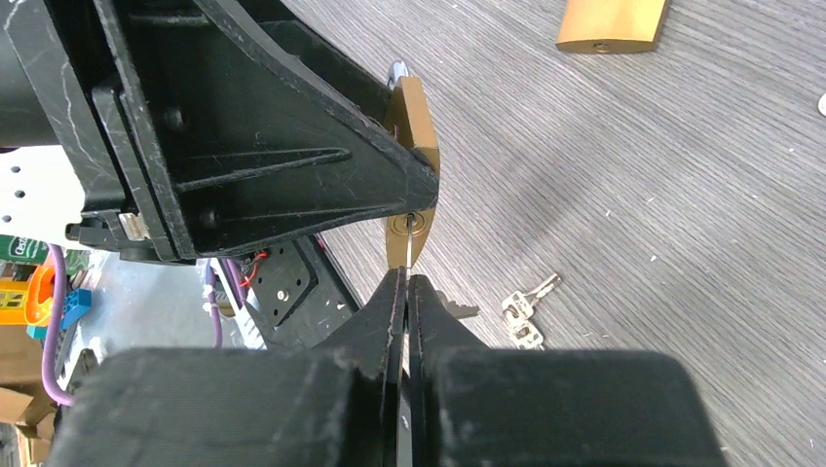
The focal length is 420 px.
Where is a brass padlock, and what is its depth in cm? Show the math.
Location: (609, 26)
Endpoints: (560, 26), (660, 26)
Size in the image = 660 - 560 = 100 px
True size ≈ 5.5 cm
Depth = focal length * true size / size in the image = 420 * 5.5 / 100 = 23.1 cm
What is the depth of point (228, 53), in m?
0.103
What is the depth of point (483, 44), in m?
0.308
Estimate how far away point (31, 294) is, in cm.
66.2
